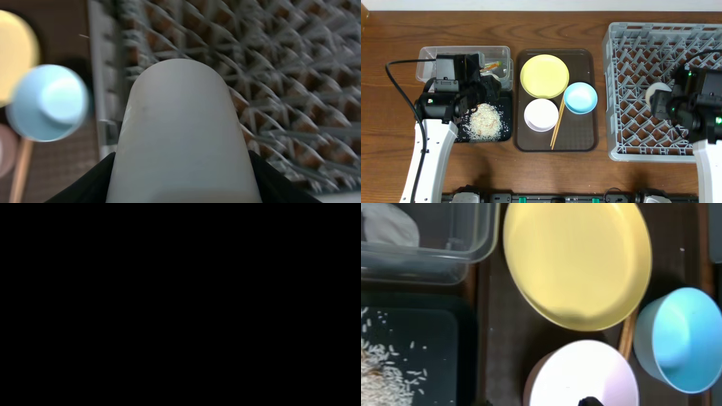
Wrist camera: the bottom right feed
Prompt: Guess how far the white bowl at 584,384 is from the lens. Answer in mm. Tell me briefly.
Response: 338 mm, roughly.

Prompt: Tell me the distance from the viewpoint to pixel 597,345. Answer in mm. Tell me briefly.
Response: It's 318 mm away.

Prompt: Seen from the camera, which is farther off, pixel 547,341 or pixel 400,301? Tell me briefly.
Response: Pixel 547,341 is the farther one.

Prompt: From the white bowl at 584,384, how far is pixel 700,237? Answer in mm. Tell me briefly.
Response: Looks like 272 mm.

